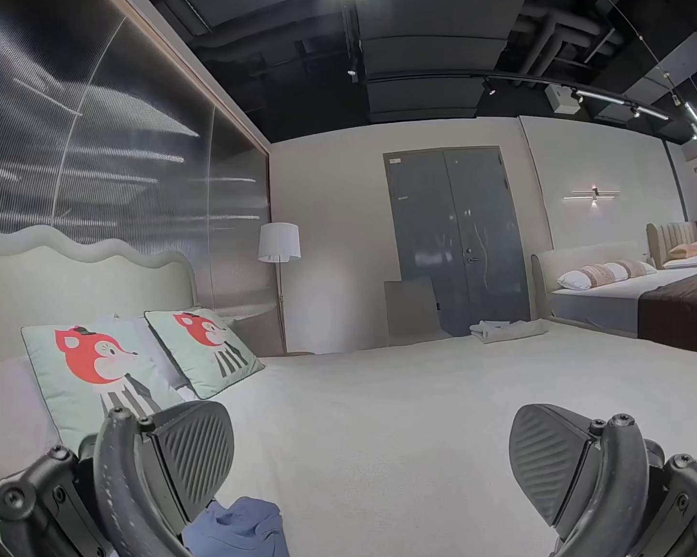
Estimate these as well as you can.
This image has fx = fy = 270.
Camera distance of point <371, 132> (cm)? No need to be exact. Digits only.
297
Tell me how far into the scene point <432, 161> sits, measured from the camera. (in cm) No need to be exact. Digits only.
287
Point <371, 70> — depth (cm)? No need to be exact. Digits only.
207
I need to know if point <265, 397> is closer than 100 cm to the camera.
yep
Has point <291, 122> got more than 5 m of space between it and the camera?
nope
